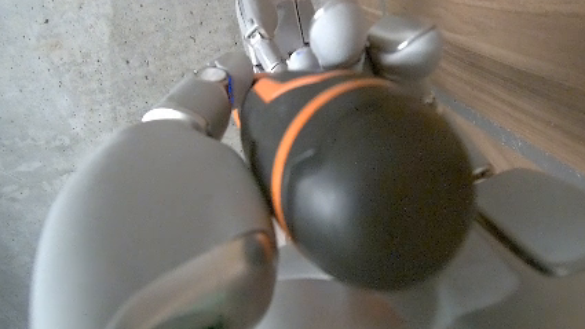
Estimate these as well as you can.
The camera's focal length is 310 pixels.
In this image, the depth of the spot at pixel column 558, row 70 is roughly 9.5 inches.
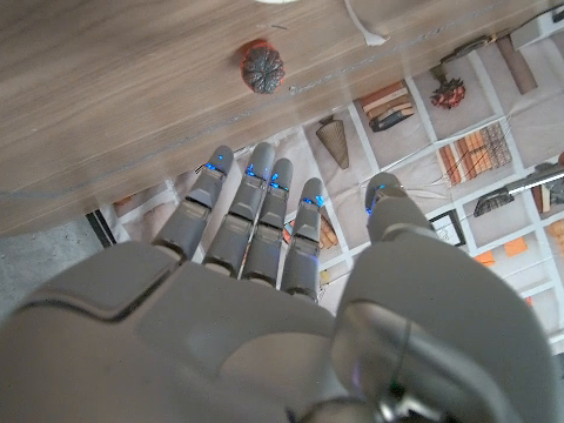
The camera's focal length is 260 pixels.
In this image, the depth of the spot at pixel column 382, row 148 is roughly 28.3 inches.
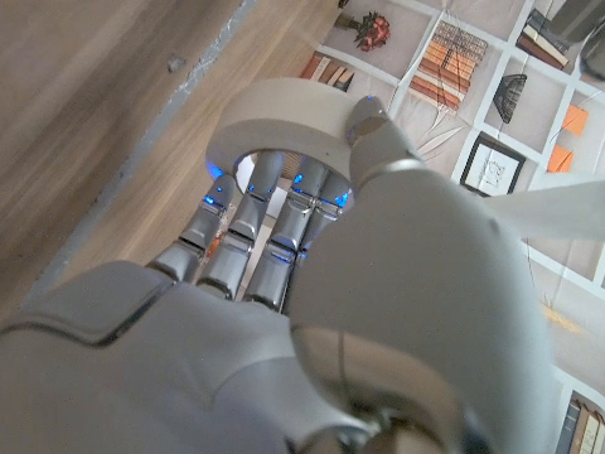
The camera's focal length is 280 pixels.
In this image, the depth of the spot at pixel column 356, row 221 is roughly 2.6 inches.
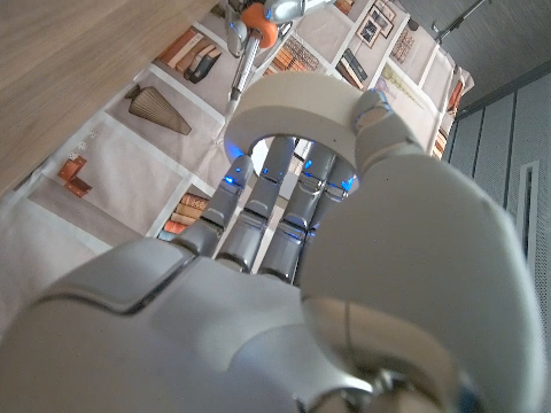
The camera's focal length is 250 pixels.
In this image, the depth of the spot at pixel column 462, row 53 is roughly 72.2 inches.
